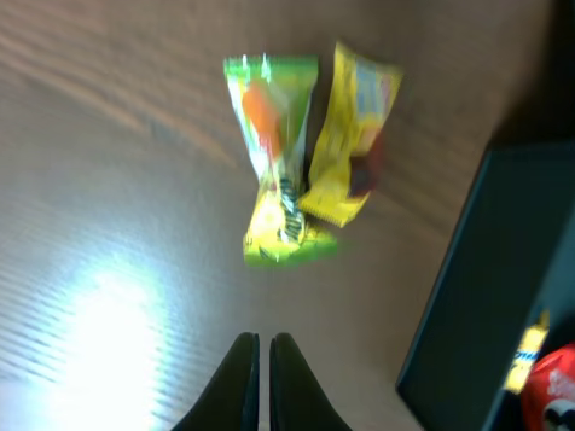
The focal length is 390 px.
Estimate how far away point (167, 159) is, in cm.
24.9
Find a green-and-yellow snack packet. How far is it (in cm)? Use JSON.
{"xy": [272, 81], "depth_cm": 23.5}
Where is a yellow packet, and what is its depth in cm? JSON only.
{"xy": [365, 81], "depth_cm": 22.3}
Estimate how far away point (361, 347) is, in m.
0.274
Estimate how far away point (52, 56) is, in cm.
23.7
